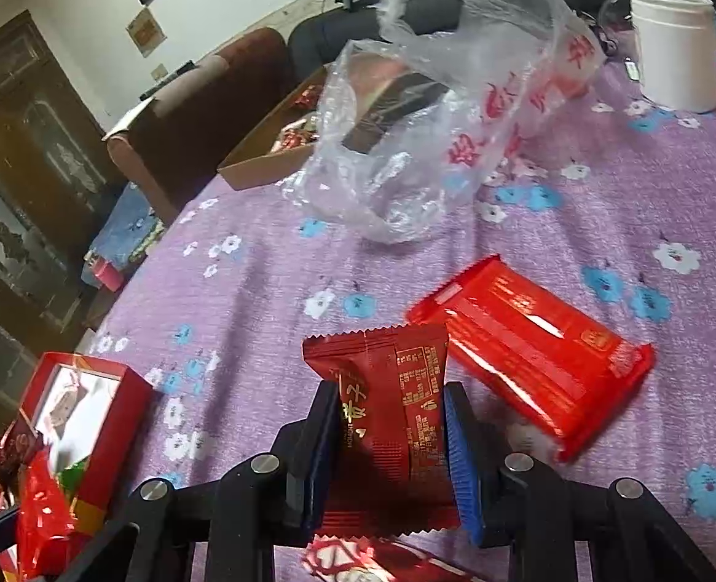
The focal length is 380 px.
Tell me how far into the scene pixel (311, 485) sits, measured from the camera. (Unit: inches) 2.9 inches
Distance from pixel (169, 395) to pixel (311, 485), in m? 0.230 meters
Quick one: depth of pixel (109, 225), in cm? 223.1 centimeters
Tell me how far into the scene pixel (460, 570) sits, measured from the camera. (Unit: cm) 11.0 centimeters
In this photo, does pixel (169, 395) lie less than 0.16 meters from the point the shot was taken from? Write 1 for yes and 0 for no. 0
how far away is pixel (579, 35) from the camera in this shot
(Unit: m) 0.188 meters
